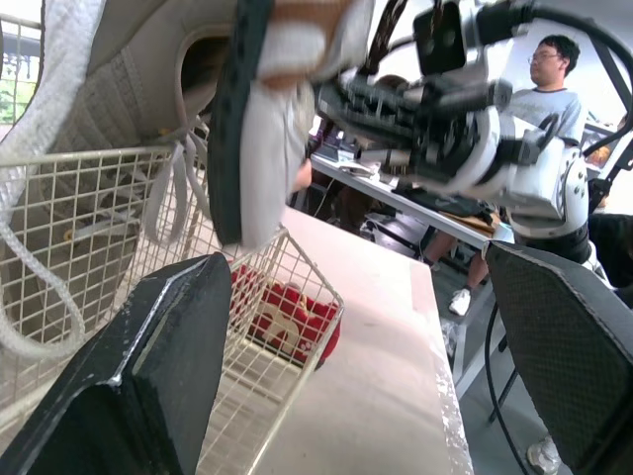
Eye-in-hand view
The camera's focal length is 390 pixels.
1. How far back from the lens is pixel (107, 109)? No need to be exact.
19 centimetres
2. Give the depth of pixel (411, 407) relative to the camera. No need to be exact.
39 centimetres
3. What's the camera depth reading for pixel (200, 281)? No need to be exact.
8 centimetres
